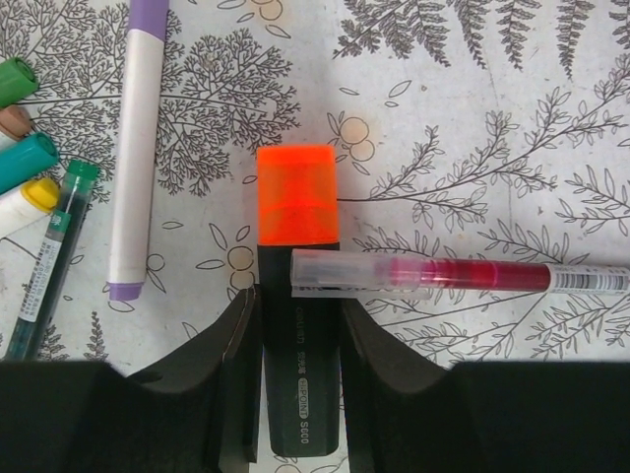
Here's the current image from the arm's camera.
Depth comparison between the point at [577, 284] and the point at [56, 423]: which is farther?
point at [577, 284]
How far off is the point at [395, 89] from the point at [614, 57]? [centimetres] Leave out the unit.
7.8
i need the depth for the point at [220, 42]
[centimetres] Leave out the unit.
15.1
What's the range from the camera to the point at [400, 72]? [centimetres] Leave out the unit.
15.1
At what distance from the camera does the point at [395, 89] appear? [centimetres] Leave out the unit.
15.1
